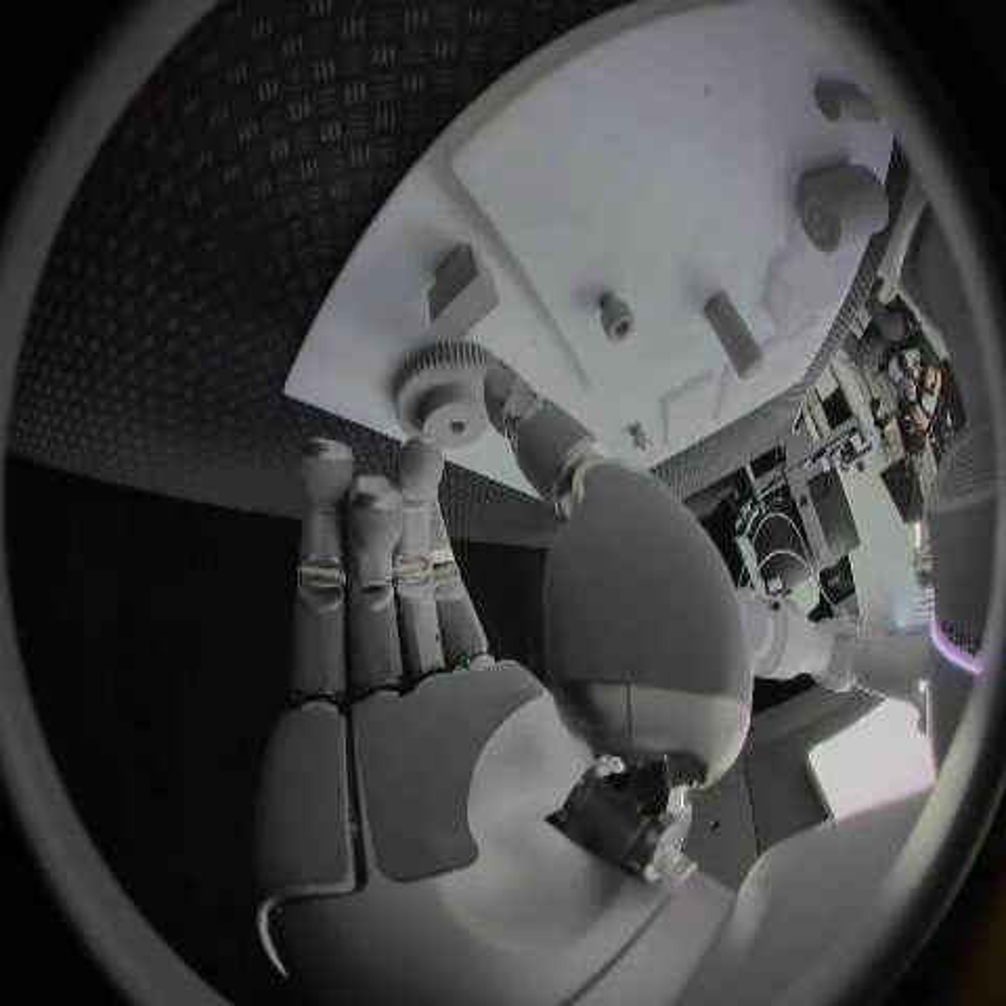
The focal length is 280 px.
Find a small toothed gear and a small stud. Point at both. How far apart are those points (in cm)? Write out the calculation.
Small toothed gear: at (441, 390), depth: about 12.7 cm
Small stud: at (613, 315), depth: about 9.6 cm
Offset in the image plane: about 7.4 cm
Depth offset = 12.7 - 9.6 = 3.1 cm
Total distance = sqrt(offset in the image plane^2 + depth offset^2) = sqrt(7.4^2 + 3.1^2) = 8.0 cm
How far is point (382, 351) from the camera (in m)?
0.12
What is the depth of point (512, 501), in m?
0.34
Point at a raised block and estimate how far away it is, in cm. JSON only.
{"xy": [464, 283], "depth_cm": 7.6}
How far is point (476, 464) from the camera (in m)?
0.23
